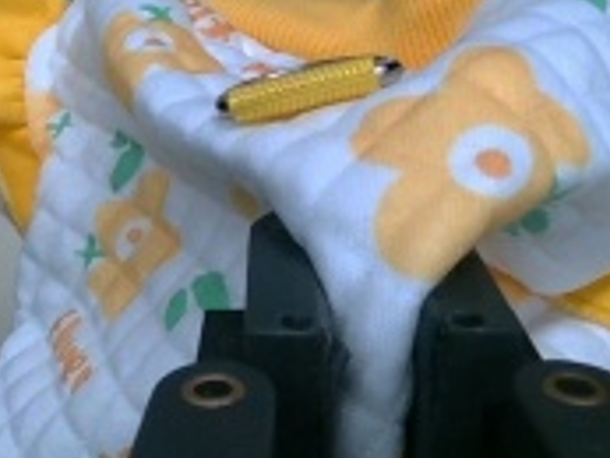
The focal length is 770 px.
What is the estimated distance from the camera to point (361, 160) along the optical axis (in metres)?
0.09

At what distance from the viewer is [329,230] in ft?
0.29

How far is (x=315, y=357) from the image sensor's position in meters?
0.08

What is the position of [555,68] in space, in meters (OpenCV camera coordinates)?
(0.031, -0.020, 0.097)

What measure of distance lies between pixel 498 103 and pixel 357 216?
2.2cm

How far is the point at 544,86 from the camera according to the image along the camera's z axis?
9.5 centimetres

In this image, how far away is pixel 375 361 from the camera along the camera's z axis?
3.36 inches

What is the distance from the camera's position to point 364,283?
0.09 m

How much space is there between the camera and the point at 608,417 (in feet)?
0.23

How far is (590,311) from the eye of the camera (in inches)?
4.75

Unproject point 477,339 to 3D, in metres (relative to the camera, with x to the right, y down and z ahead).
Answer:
(0.017, 0.011, 0.078)

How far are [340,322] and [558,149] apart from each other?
0.111 feet

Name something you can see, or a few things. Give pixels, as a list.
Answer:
- small gold ribbed cylinder [308,86]

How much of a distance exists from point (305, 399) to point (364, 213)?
2.2cm
